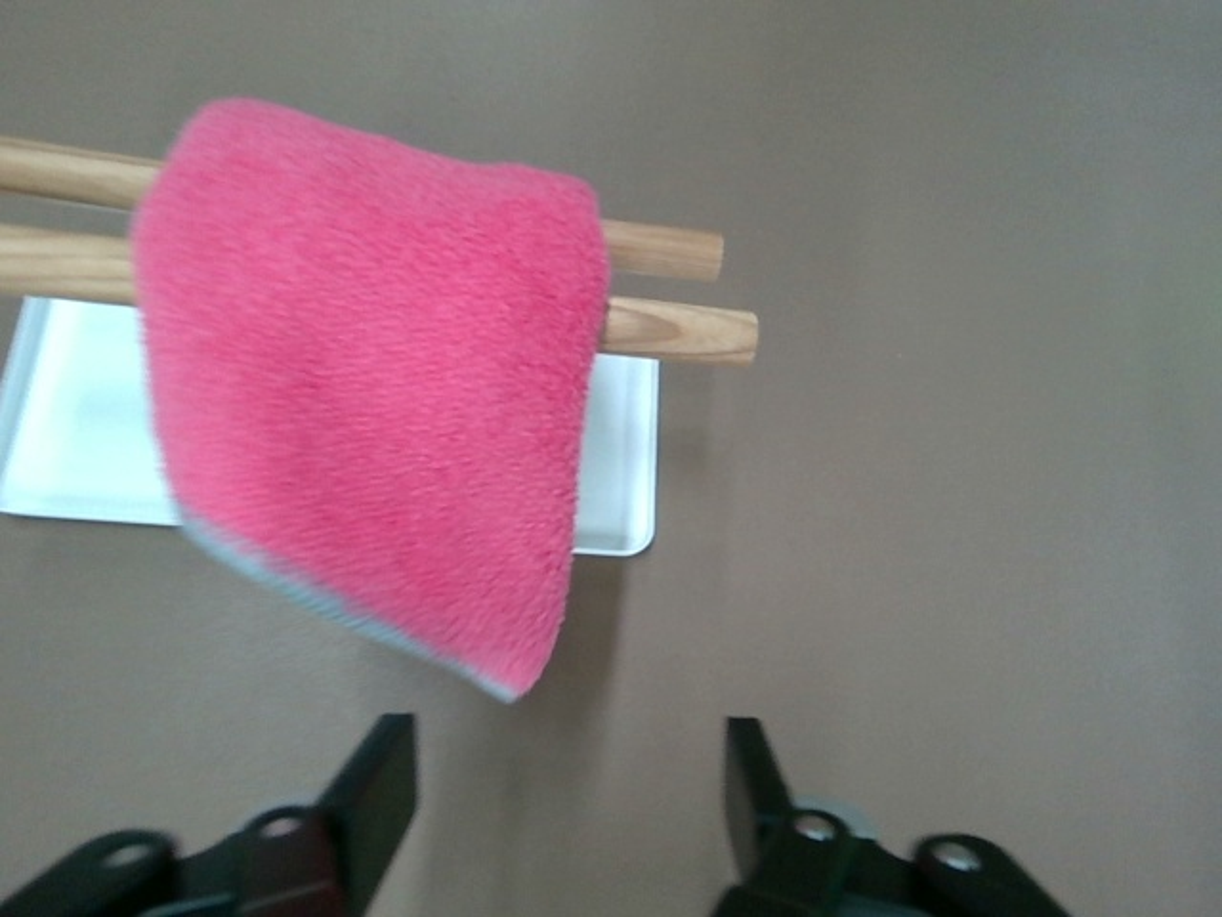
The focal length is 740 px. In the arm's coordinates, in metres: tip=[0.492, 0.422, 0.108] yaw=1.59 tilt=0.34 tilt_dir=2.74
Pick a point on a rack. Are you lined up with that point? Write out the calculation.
Rack: at (684, 333)
Going straight down, the gripper lands at: (549, 705)
Gap right in the image ≈ 0.026 m
Gap up in the image ≈ 0.092 m
Image right, in the arm's axes = (cos(yaw), sin(yaw)) = (cos(1.59), sin(1.59)) = (-0.019, 1.000)
Image up, in the arm's axes = (-sin(yaw), cos(yaw)) = (-1.000, -0.019)
Move = gap right × image right + gap up × image up = 0.026 × (-0.019, 1.000) + 0.092 × (-1.000, -0.019) = (-0.092, 0.024) m
New position = tip + move = (0.492, 0.422) + (-0.092, 0.024) = (0.400, 0.446) m
Length of the move = √((-0.092)² + 0.024²) = 0.095 m
Lined up (within 0.02 m)? 0.095 ≥ 0.02, so no
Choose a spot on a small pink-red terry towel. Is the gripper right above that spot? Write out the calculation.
Small pink-red terry towel: at (373, 383)
Going straight down, the gripper lands at: (549, 705)
Gap right in the image ≈ -0.043 m
Gap up in the image ≈ 0.077 m
Image right, in the arm's axes = (cos(yaw), sin(yaw)) = (cos(1.59), sin(1.59)) = (-0.019, 1.000)
Image up, in the arm's axes = (-sin(yaw), cos(yaw)) = (-1.000, -0.019)
Move = gap right × image right + gap up × image up = -0.043 × (-0.019, 1.000) + 0.077 × (-1.000, -0.019) = (-0.076, -0.044) m
New position = tip + move = (0.492, 0.422) + (-0.076, -0.044) = (0.416, 0.378) m
Length of the move = √((-0.076)² + (-0.044)²) = 0.088 m
Lined up (within 0.02 m)? 0.088 ≥ 0.02, so no
